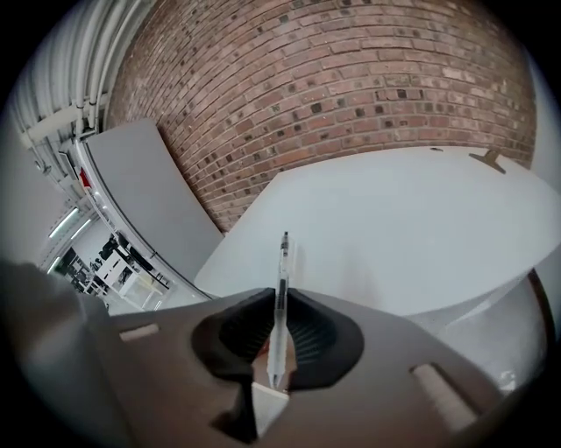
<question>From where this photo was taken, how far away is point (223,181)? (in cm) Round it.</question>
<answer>86 centimeters</answer>
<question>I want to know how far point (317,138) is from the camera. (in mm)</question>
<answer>530 millimeters</answer>
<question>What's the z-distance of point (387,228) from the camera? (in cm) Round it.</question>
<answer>18 centimeters</answer>
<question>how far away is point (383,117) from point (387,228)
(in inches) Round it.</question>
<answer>22 inches</answer>
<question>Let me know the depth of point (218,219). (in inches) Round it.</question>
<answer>45 inches</answer>
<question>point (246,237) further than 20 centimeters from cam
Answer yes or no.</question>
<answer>yes</answer>
